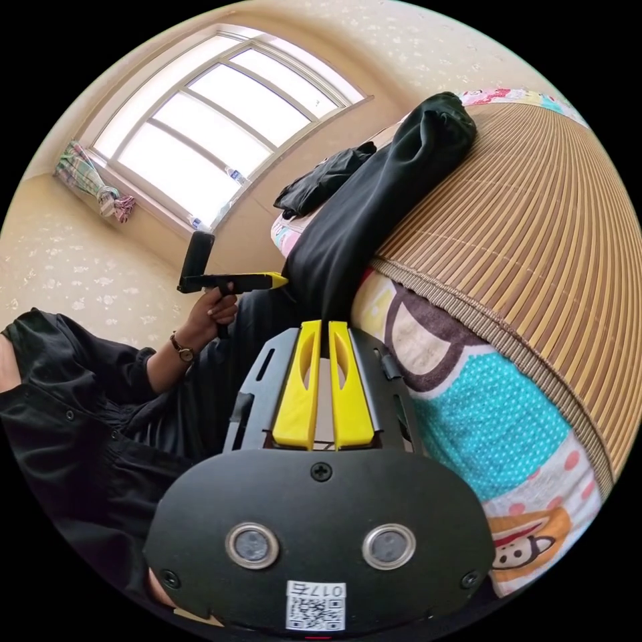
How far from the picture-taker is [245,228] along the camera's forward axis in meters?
1.231

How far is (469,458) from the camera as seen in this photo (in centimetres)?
6.4

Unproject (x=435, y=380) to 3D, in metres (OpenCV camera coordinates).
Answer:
(0.064, 0.029, 0.092)

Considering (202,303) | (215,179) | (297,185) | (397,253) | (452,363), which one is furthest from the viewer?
(215,179)

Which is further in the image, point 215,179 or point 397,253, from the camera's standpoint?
point 215,179

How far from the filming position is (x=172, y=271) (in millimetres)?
1161

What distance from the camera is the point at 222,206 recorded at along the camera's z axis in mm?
1175

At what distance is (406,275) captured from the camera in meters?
0.129

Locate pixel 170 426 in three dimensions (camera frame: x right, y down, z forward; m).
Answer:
(-0.283, 0.184, 0.253)

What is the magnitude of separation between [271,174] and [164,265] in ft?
3.512

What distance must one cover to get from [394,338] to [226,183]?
1.676 metres

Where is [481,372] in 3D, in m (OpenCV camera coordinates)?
(0.078, 0.022, 0.071)

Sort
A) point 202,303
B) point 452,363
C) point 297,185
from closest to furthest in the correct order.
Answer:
point 452,363
point 202,303
point 297,185

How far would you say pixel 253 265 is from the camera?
1.405 m

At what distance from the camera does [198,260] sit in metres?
0.267

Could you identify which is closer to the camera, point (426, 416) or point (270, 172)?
point (426, 416)

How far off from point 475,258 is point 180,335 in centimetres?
40.2

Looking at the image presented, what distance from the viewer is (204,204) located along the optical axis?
1.125 m

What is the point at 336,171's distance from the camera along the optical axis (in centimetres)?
40.3

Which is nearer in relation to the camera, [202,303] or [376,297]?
[376,297]

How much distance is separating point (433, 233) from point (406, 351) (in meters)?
0.104

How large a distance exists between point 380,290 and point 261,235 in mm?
1420

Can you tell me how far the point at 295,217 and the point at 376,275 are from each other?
0.552 m
